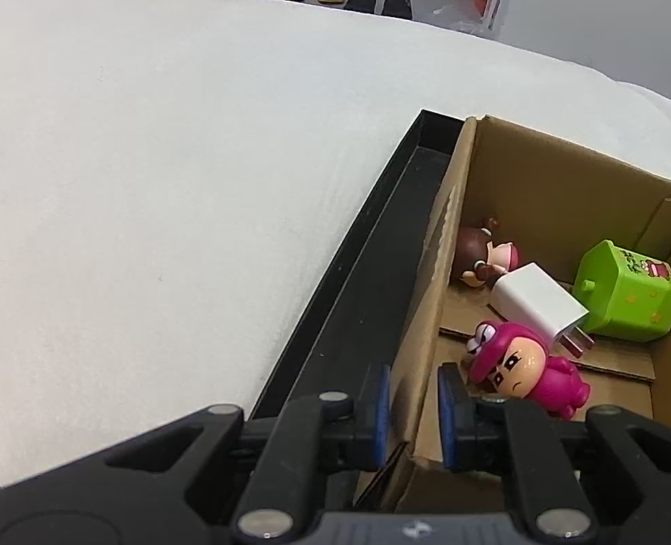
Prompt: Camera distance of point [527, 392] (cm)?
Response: 23.4 cm.

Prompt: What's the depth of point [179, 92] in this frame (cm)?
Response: 45.3 cm.

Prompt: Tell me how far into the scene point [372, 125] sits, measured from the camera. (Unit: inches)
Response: 17.2 in.

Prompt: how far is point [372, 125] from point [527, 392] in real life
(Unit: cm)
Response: 28.6 cm.

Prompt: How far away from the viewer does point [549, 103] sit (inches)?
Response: 20.1 in.

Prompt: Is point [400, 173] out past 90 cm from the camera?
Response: No.

